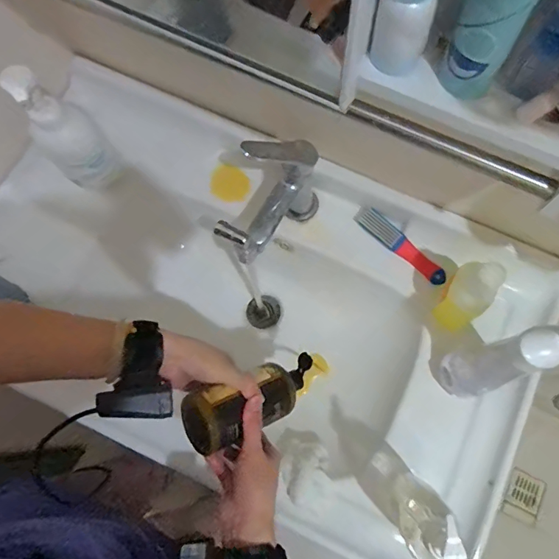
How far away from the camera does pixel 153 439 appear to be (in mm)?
580

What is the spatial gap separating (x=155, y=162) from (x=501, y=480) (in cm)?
67.1

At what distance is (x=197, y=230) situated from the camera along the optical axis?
0.76 metres

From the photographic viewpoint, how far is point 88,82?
706mm

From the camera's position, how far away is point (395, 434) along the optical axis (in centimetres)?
57.7

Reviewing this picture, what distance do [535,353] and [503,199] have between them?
23.8 centimetres

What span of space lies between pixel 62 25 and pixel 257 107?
296mm

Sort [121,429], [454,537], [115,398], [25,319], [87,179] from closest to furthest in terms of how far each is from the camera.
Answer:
[454,537] → [25,319] → [115,398] → [121,429] → [87,179]

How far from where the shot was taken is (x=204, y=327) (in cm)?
70.7

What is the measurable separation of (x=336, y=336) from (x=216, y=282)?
236mm

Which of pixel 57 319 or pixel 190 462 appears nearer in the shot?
pixel 57 319

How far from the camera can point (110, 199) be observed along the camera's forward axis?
687 mm

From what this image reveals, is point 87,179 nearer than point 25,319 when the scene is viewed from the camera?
No

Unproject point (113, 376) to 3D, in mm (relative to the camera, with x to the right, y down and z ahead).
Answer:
(-157, 94, 443)

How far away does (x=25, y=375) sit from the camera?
40.0 cm

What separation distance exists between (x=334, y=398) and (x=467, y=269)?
0.959 ft

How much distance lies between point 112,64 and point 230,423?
56.9 cm

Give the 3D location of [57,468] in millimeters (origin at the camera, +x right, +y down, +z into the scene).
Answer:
(-287, 246, 606)

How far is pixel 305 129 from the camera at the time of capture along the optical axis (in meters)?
0.81

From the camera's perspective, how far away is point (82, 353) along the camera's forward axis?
41.4 centimetres

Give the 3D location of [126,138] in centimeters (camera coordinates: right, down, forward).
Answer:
(-23.4, -21.8, 71.4)

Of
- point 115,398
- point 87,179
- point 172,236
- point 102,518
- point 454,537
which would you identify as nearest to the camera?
point 454,537

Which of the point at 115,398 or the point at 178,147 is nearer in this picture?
the point at 115,398
